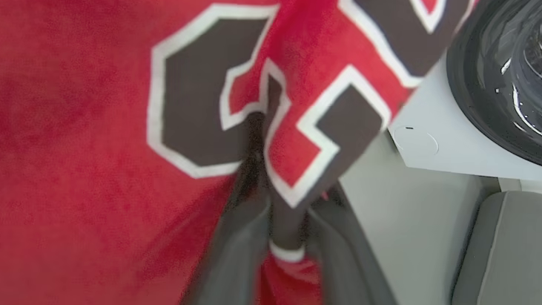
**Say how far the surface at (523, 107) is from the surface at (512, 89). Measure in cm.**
4.1 centimetres.

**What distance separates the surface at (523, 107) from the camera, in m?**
0.575 metres.

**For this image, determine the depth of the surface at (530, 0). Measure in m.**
0.439 metres.

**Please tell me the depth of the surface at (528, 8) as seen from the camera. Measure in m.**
0.450 metres.

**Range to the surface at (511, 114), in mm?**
584 millimetres.

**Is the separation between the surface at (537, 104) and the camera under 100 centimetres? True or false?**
True.

